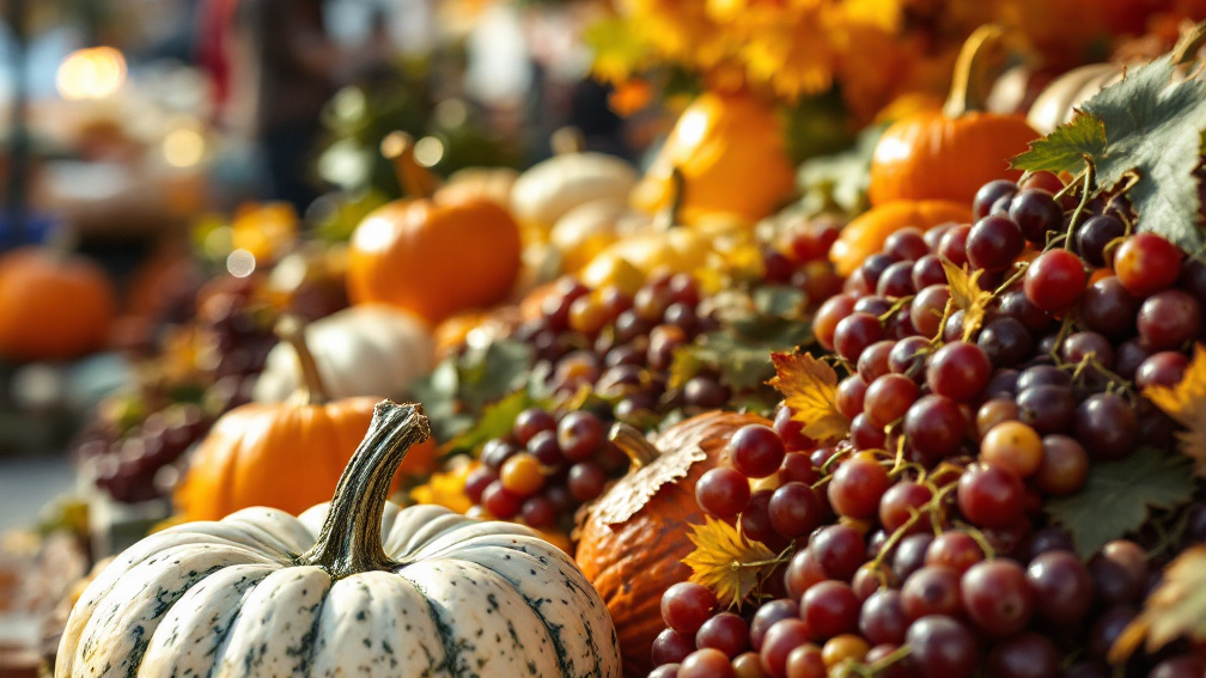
Compared with the white striped pumpkin at (310, 636), the spot at (273, 463) is farther from the lens by 30.3 cm.
Along the camera's viewing axis, the orange pumpkin at (651, 537) is 77.8 cm out.
From the viewpoint of this photo, the small orange gourd at (284, 450) is 98.4 cm away.
The distance from the camera to the dark grape bunch at (546, 468) is 83.9 cm.
In this image, the depth of the spot at (903, 59) is roughly 123.4 cm.
The scene depth at the spot at (510, 651) is 68.9 cm.
